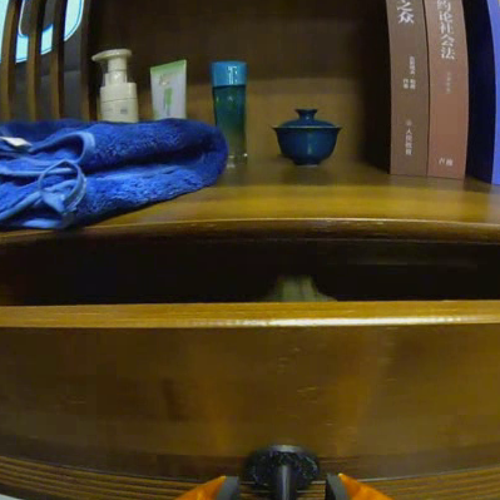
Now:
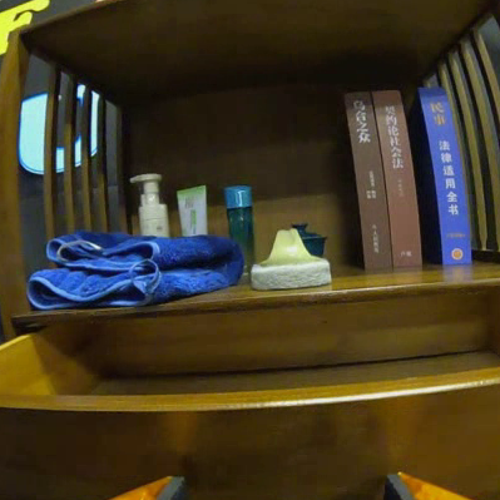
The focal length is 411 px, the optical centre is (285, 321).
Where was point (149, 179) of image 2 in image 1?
[115, 56]
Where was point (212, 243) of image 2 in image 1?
[181, 130]
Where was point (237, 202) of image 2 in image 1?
[227, 79]
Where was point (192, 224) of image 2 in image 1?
[166, 105]
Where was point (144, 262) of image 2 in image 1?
[66, 162]
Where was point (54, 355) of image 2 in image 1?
out of view
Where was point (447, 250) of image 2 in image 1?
out of view
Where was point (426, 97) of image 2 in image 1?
out of view
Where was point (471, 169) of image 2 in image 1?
out of view
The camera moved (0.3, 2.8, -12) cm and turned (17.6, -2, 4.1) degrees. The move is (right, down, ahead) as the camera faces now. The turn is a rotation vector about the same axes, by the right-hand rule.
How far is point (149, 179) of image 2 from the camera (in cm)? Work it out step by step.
Same point in image 1: (115, 56)
Lens distortion: too large to triangulate
Estimated depth ≈ 54.2 cm
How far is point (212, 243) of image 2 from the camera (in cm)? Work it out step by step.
Same point in image 1: (181, 130)
Lens distortion: too large to triangulate
Estimated depth ≈ 41.4 cm
